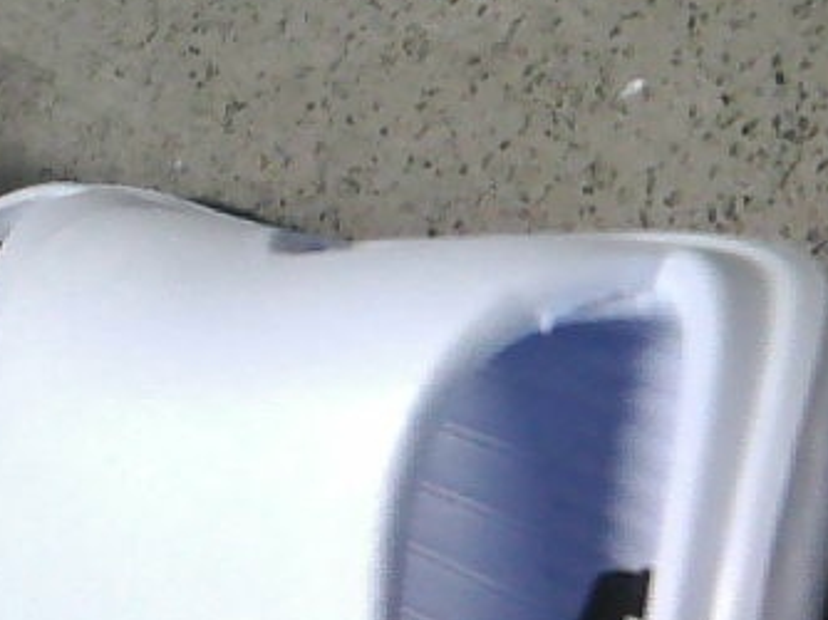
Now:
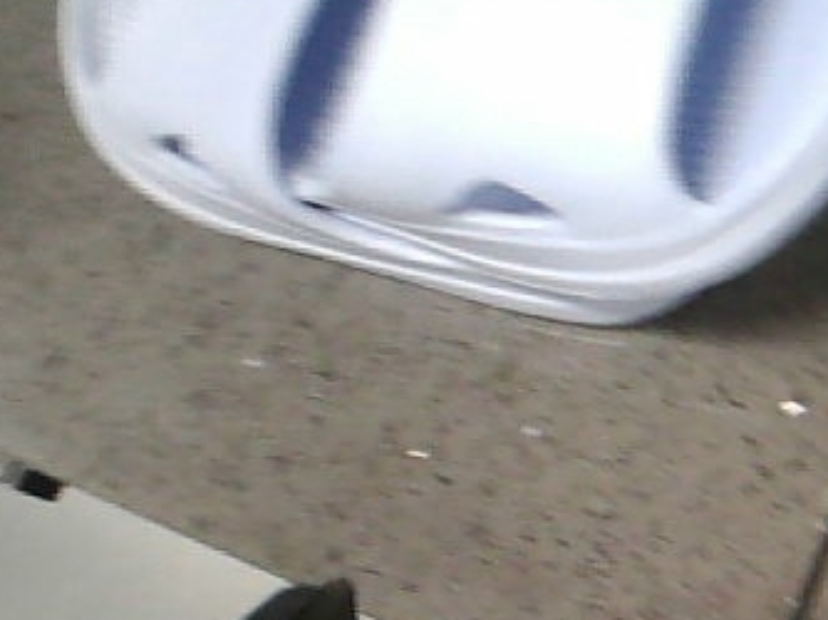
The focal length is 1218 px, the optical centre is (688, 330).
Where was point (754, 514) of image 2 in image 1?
out of view
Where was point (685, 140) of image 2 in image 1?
out of view
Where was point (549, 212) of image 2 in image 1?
out of view
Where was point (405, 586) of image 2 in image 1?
out of view
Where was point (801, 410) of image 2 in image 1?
out of view
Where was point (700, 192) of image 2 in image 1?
out of view
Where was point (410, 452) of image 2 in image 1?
out of view
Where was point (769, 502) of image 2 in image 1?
out of view
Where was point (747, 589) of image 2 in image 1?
out of view
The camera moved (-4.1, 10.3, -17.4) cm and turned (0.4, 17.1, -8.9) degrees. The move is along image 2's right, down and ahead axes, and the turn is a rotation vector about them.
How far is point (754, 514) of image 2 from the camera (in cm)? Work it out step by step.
Same point in image 1: out of view, so can't triangulate
Estimated depth ≈ 30.6 cm
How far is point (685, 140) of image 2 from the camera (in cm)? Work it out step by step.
Same point in image 1: out of view, so can't triangulate
Estimated depth ≈ 26.4 cm
